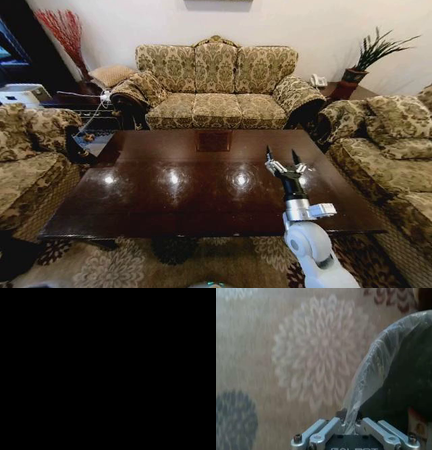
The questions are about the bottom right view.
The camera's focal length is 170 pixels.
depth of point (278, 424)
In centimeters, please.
That's 51.6 centimeters.

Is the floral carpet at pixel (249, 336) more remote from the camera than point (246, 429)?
Yes

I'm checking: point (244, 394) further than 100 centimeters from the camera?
No

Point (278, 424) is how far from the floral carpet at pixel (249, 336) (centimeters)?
Looks like 28.8 centimeters.

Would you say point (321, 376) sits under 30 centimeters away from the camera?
No

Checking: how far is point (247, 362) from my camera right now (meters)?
Point (247, 362) sits about 0.606 meters away.

